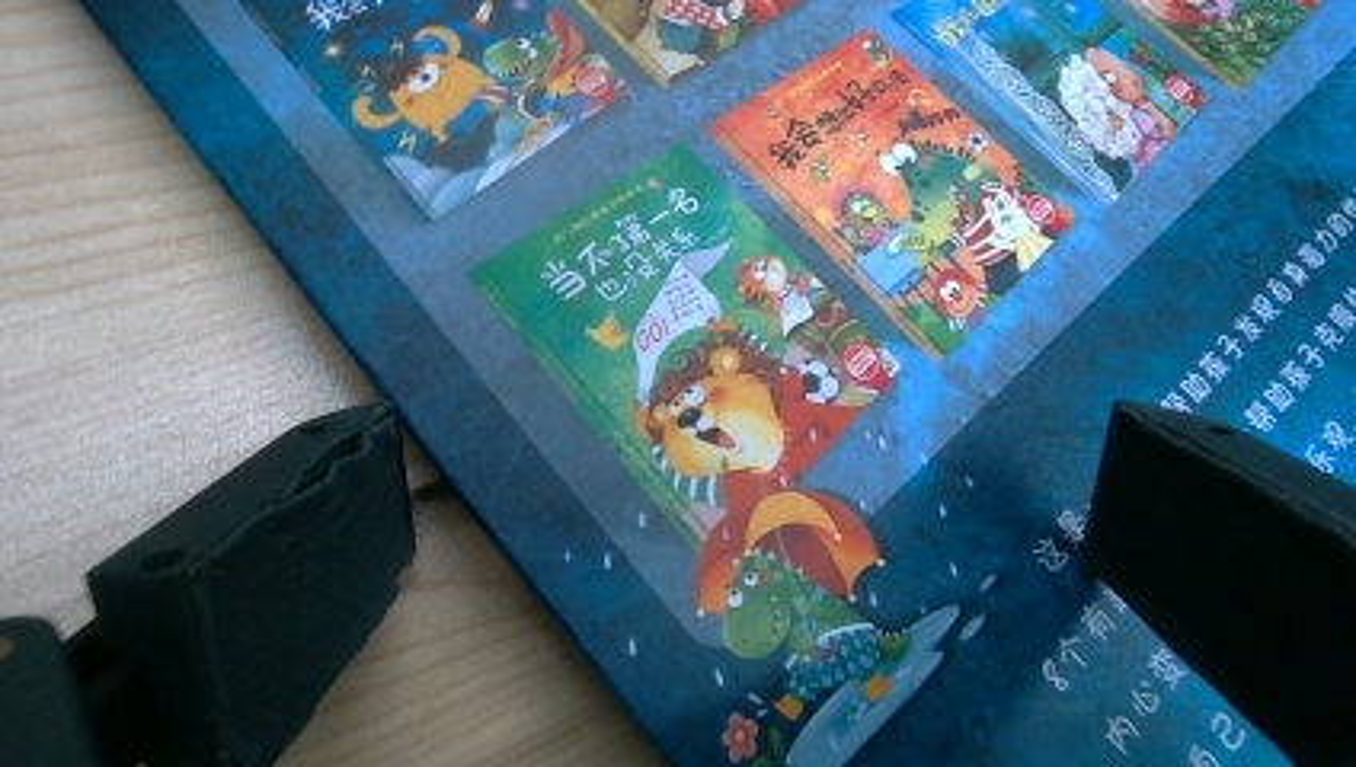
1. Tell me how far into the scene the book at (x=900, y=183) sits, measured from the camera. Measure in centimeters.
11.3 cm
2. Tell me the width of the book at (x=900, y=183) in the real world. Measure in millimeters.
51 mm
